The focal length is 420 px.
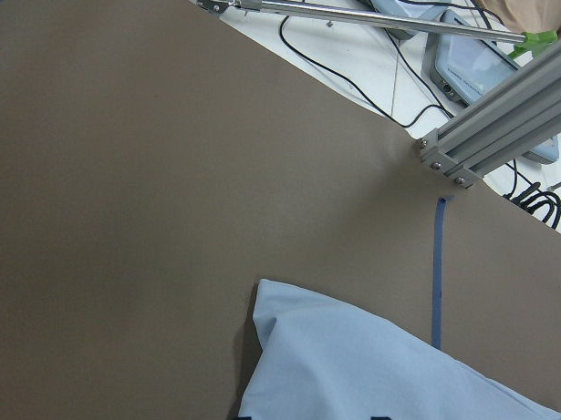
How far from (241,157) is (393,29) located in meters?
0.52

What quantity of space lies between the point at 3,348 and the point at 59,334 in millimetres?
25

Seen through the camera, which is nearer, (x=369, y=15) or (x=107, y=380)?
(x=107, y=380)

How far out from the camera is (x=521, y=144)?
38.4 cm

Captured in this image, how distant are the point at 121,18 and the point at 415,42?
1.927 ft

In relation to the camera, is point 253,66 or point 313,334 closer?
point 313,334

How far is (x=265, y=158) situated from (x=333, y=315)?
0.13 meters

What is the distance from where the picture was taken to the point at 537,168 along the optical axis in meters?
0.78

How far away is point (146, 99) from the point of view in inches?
12.10

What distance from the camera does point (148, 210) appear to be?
27.2 centimetres

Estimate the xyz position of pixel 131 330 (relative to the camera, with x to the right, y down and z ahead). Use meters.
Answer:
(-0.083, 0.067, 0.238)

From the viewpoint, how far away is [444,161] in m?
0.42

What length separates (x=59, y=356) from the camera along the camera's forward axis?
216mm

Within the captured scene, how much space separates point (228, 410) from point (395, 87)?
564 millimetres

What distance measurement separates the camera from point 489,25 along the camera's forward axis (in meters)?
0.94

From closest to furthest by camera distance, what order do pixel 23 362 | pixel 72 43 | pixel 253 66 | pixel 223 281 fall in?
pixel 23 362 → pixel 223 281 → pixel 72 43 → pixel 253 66

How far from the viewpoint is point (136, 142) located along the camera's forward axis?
0.947 feet

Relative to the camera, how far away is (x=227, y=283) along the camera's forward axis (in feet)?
0.91

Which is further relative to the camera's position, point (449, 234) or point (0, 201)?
point (449, 234)

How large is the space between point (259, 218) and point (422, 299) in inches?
6.21

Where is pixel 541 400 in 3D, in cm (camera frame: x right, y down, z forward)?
(23.2, 16.9, 37.2)

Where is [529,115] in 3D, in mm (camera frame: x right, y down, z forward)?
(210, -80, 356)

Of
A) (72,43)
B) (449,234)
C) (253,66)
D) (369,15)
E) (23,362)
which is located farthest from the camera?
(369,15)
